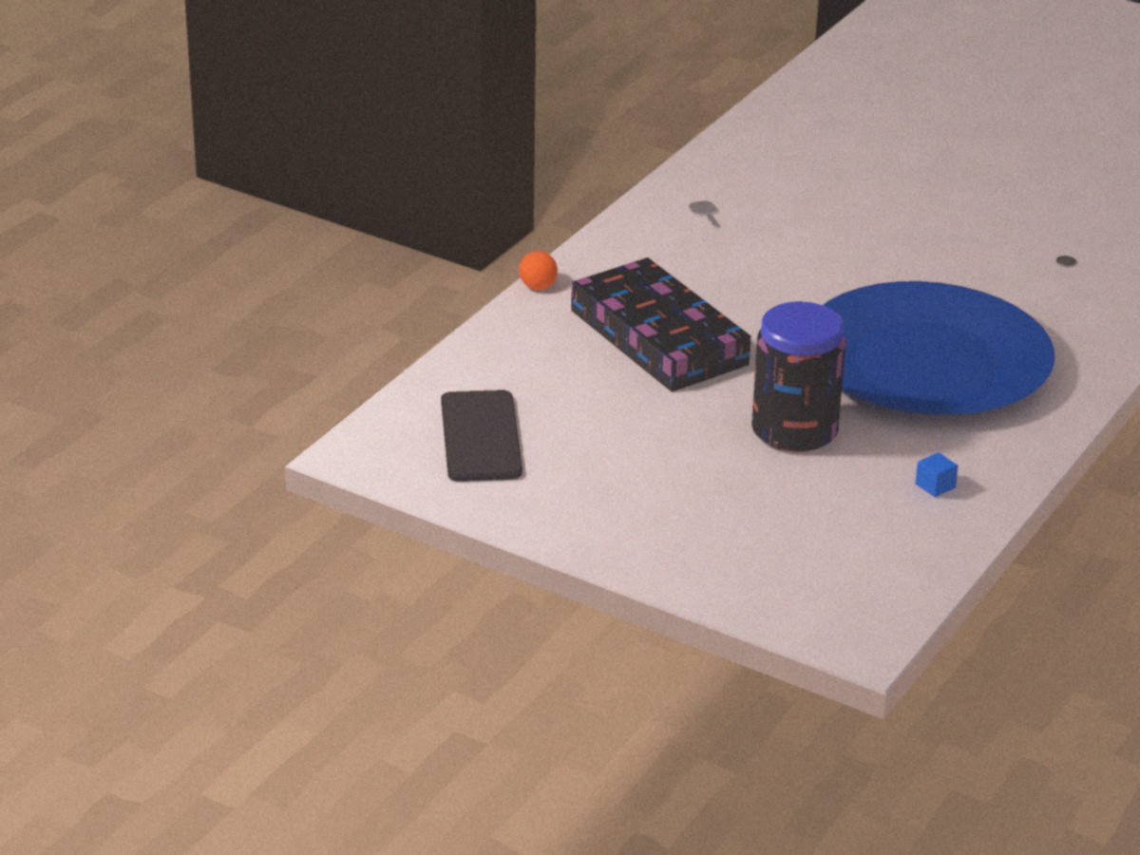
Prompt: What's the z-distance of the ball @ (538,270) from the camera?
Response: About 2.86 m

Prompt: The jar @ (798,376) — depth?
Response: About 2.59 m

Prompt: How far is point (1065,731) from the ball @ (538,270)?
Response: About 0.89 m

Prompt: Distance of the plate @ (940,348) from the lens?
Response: About 2.80 m

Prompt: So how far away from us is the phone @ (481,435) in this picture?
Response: About 2.65 m

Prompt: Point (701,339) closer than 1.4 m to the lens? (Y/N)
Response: N

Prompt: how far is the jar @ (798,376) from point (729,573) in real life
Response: About 0.22 m

